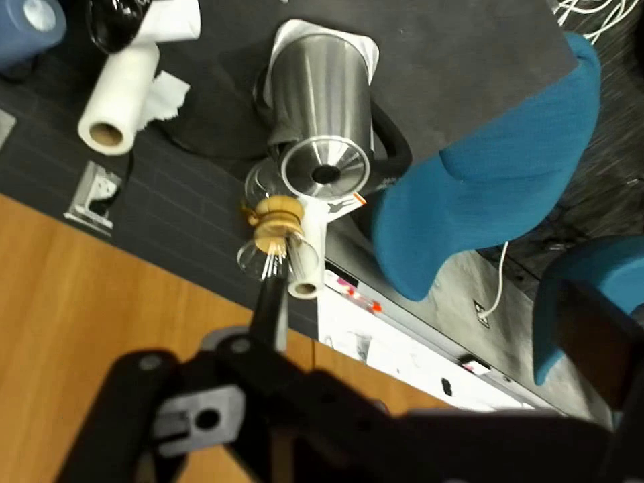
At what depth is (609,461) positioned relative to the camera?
2.83 inches

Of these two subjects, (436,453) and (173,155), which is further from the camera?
(173,155)

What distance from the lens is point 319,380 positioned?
0.094 metres

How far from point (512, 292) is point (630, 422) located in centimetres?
265.2

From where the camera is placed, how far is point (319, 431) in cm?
8.2

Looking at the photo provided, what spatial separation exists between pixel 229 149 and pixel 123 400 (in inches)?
33.60

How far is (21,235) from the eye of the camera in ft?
1.670

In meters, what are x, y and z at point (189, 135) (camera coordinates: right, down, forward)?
(-0.237, -0.189, 0.887)

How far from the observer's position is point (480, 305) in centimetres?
214.7

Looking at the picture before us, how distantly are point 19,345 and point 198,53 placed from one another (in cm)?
49.7

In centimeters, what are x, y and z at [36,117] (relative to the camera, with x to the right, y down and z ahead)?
(-39.5, -17.3, 69.1)

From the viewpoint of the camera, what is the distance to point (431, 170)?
1595mm

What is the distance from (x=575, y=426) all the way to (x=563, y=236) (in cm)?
264.3

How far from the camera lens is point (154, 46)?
2.390 ft

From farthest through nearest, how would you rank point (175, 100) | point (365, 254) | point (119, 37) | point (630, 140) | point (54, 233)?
1. point (630, 140)
2. point (365, 254)
3. point (175, 100)
4. point (119, 37)
5. point (54, 233)

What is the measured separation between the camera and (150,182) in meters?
0.822

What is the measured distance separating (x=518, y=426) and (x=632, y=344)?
0.172 ft

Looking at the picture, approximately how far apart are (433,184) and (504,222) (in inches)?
10.38

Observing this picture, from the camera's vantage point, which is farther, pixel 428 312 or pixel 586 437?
pixel 428 312

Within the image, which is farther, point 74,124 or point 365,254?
point 365,254

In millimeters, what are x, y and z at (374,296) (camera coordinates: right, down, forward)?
(167, 173, 1552)

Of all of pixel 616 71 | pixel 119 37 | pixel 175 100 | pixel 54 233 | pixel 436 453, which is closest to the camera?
pixel 436 453

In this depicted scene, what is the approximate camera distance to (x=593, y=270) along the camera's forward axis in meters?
1.958
